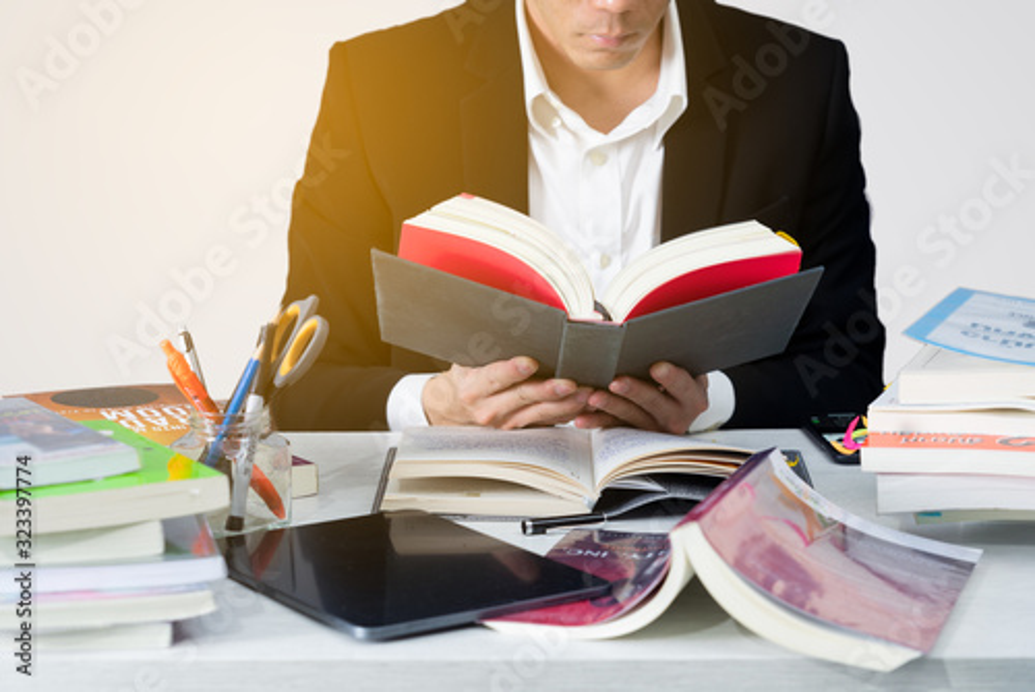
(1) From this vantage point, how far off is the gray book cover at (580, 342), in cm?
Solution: About 134.5 cm from the camera.
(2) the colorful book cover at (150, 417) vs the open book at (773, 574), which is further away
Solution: The colorful book cover is more distant.
